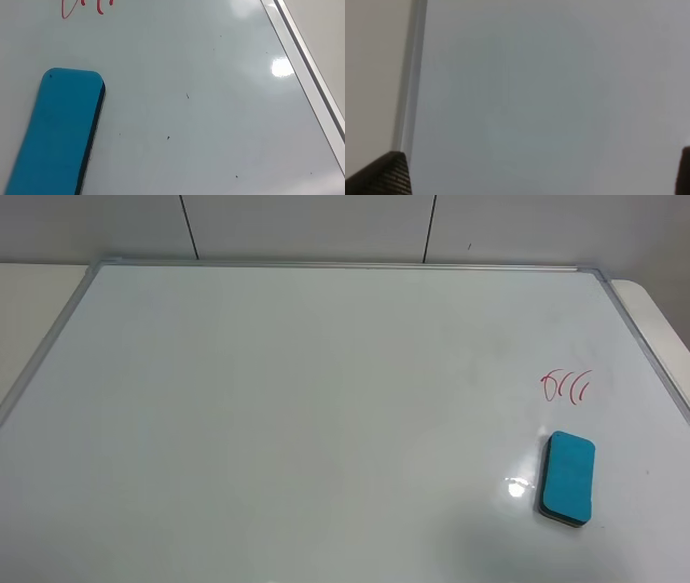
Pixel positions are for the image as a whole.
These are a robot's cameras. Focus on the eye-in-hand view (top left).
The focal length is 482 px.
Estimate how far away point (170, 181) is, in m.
0.35
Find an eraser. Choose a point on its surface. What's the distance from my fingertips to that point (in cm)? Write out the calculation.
Where the fingertips would meet: at (155, 169), depth: about 12.0 cm
Eraser: at (56, 141), depth: about 37.5 cm
Ahead = object depth - fingertip depth = 37.5 - 12.0 = 25.5 cm
Right of the fingertips: about -6.7 cm
Down from the fingertips: about 4.5 cm
Total distance = sqrt(ahead^2 + right^2 + down^2) = sqrt(25.5^2 + (-6.7)^2 + 4.5^2) = 26.7 cm
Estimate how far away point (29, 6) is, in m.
0.48
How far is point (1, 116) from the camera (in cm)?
40.5
